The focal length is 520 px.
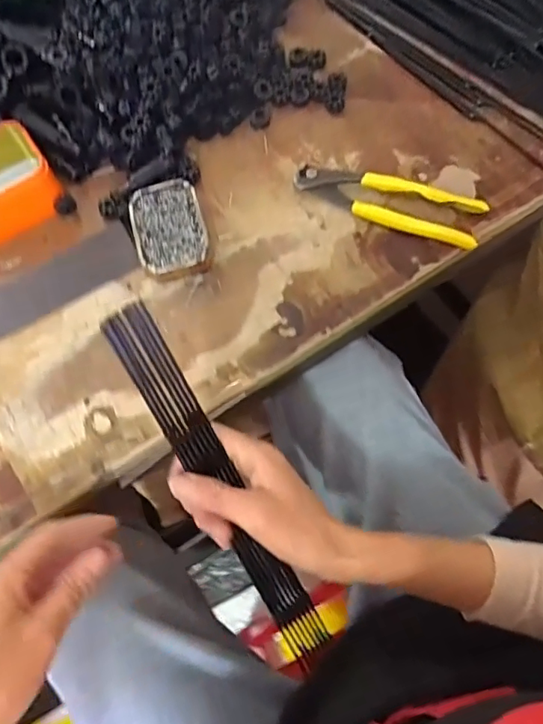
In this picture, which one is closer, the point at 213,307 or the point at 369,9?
the point at 213,307

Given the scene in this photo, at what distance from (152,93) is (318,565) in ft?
1.381

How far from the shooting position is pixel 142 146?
1.568 feet

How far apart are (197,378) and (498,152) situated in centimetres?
33.0

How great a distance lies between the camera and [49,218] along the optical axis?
1.573 ft

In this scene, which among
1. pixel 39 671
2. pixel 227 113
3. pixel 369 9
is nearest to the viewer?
pixel 39 671

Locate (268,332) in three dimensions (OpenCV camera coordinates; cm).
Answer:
(-0.2, -2.4, 43.1)

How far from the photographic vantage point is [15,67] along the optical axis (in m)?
0.484

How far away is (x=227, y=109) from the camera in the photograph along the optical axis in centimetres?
48.7

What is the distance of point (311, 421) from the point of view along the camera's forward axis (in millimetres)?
471

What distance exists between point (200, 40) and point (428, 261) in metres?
0.296

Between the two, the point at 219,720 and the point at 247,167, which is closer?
the point at 219,720

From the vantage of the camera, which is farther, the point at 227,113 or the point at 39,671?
the point at 227,113

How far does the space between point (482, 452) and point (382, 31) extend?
52.4cm

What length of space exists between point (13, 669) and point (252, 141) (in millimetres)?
452

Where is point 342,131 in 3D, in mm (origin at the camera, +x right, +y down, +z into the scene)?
(67, -217, 491)

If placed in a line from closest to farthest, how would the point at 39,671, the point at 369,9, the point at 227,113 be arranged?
the point at 39,671
the point at 227,113
the point at 369,9

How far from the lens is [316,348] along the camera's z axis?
1.396 ft

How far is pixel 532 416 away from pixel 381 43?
42.0 centimetres

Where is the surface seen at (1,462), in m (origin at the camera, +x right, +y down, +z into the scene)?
(-0.210, 0.078, 0.406)

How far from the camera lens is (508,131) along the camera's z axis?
0.477 metres

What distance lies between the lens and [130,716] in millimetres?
398

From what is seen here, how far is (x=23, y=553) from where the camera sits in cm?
34.0
